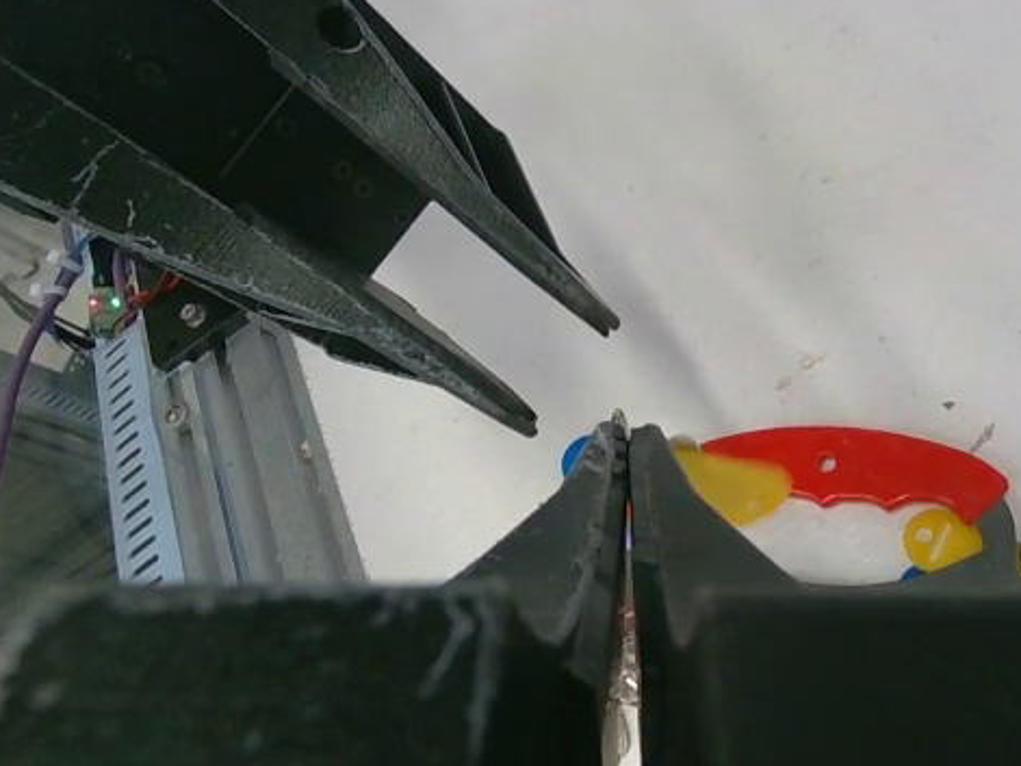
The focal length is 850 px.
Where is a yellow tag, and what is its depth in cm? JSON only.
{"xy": [941, 541], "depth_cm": 27.7}
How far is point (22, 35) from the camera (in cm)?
15.5
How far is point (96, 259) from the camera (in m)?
0.534
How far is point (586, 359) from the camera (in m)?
0.360
